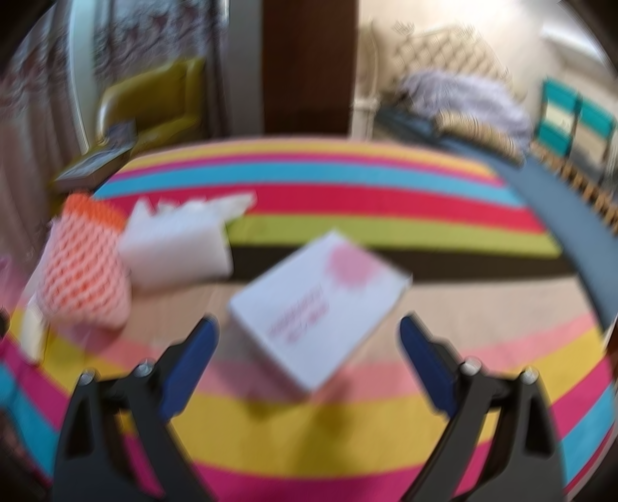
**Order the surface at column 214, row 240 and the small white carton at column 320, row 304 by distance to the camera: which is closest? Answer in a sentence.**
In the depth comparison of the surface at column 214, row 240 and the small white carton at column 320, row 304, the closer one is the small white carton at column 320, row 304.

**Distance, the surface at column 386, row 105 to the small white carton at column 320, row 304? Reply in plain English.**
Straight-line distance, the surface at column 386, row 105 to the small white carton at column 320, row 304: 1903 mm.

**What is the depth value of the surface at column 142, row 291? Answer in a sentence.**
From the viewpoint of this photo, the surface at column 142, row 291 is 159 mm away.

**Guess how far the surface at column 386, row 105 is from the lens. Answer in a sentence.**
By my estimate, the surface at column 386, row 105 is 1499 mm from the camera.

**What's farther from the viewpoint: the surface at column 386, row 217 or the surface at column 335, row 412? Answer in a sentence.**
Comparing the surface at column 386, row 217 with the surface at column 335, row 412, the object at greater depth is the surface at column 386, row 217.

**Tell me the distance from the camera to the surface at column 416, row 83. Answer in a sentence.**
The camera sees the surface at column 416, row 83 at a depth of 1140 mm.

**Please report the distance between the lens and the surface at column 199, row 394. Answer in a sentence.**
The camera sees the surface at column 199, row 394 at a depth of 110 mm.

